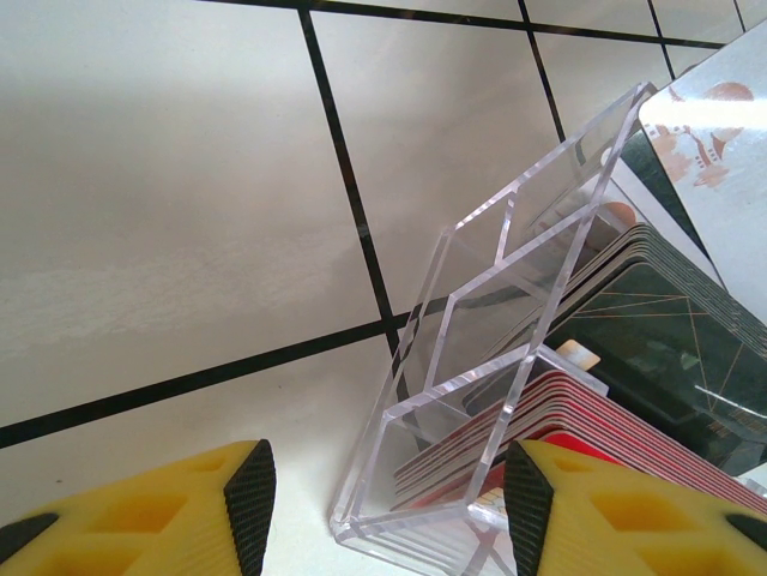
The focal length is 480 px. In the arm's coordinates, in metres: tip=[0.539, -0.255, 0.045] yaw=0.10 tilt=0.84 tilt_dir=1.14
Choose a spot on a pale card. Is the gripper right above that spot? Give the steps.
Pale card: pixel (719, 120)
Spot straight below the gripper: (322, 449)
Gap right in the image ≈ 0.058 m
Gap up in the image ≈ 0.071 m
Image right, in the arm's axes = (cos(yaw), sin(yaw)) = (cos(0.10), sin(0.10)) = (0.995, 0.100)
Image up, in the arm's axes = (-sin(yaw), cos(yaw)) = (-0.100, 0.995)
Move = gap right × image right + gap up × image up = 0.058 × (0.995, 0.100) + 0.071 × (-0.100, 0.995) = (0.051, 0.076) m
Target = tip + move = (0.539, -0.255) + (0.051, 0.076) = (0.590, -0.179) m
Length of the move = √(0.051² + 0.076²) = 0.092 m
Lined up (within 0.02 m)? 0.092 ≥ 0.02, so no
